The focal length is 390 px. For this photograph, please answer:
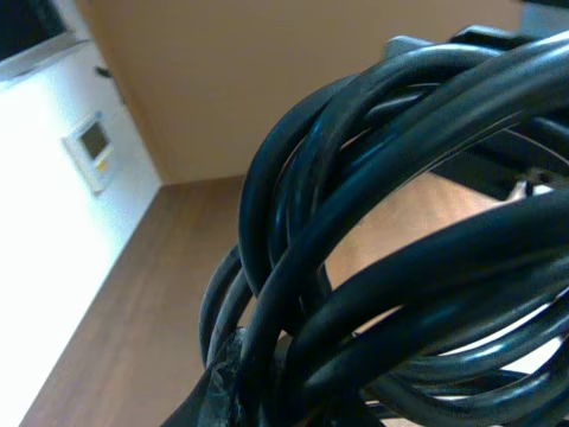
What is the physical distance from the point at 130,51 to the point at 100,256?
443mm

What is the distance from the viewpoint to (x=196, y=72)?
842 mm

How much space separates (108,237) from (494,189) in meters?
0.754

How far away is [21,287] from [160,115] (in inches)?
19.34

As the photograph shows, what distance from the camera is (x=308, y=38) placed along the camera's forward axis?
2.550 feet

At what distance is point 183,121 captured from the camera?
0.911 m

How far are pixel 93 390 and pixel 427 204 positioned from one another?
2.098 ft

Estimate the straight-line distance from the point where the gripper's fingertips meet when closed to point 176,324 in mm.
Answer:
577

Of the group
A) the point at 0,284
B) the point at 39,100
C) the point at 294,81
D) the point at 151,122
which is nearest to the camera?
the point at 0,284

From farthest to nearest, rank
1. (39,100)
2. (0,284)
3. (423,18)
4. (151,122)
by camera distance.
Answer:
1. (151,122)
2. (423,18)
3. (39,100)
4. (0,284)

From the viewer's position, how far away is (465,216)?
683 mm

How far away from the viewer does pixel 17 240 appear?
1.879 feet

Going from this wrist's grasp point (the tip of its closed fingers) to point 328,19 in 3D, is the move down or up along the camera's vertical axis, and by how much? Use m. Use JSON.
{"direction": "up", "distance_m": 0.415}

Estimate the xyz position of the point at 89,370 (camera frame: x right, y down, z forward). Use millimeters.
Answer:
(-300, 242, 589)

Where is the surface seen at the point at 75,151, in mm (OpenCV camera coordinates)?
(-384, -114, 704)

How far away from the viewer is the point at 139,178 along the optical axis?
35.91 inches

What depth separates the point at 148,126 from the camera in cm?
92.7

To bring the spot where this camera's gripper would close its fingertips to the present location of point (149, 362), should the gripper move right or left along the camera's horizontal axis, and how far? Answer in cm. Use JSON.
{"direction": "left", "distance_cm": 20.2}

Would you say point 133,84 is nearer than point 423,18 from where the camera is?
No

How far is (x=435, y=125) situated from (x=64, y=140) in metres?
0.758

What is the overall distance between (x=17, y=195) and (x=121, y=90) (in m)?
0.393

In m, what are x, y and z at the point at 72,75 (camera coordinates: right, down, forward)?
(-0.407, -0.266, 0.736)

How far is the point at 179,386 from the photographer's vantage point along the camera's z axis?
0.535 meters

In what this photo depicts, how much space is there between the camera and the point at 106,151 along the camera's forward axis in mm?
787

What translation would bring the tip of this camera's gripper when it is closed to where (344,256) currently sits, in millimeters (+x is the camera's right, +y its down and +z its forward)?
(104, 41, 572)

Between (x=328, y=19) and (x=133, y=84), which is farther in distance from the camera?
(x=133, y=84)

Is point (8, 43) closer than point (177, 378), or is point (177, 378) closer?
point (177, 378)
